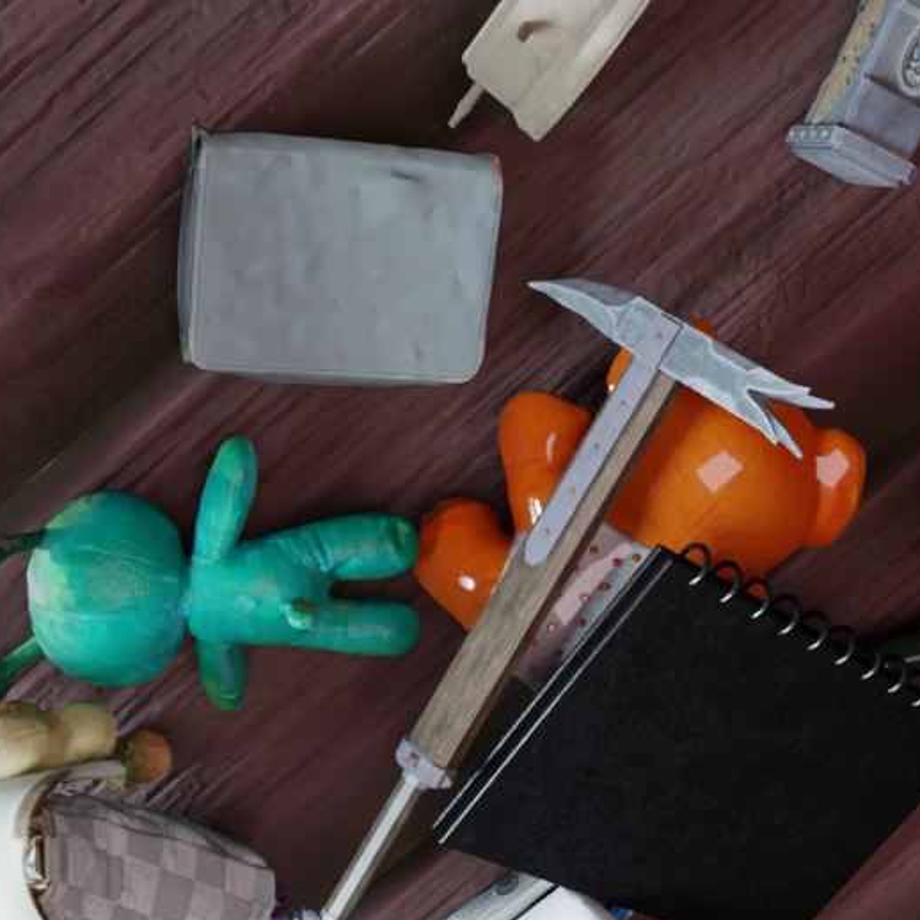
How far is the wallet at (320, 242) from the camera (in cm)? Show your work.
Opposite edges: (179, 256), (496, 256)
True span: about 13.1 cm
Span in pixels = 496 - 179 = 317 px
Focal length: about 1630 px
Distance = focal length * true span / span in pixels = 1630 * 13.1 / 317 = 67.4 cm
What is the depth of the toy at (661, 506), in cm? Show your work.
Opposite edges: (428, 597), (804, 412)
True span: about 18.6 cm
Span in pixels = sqrt((804 - 428)^2 + (597 - 412)^2) = 419 px
Distance = focal length * true span / span in pixels = 1630 * 18.6 / 419 = 72.4 cm
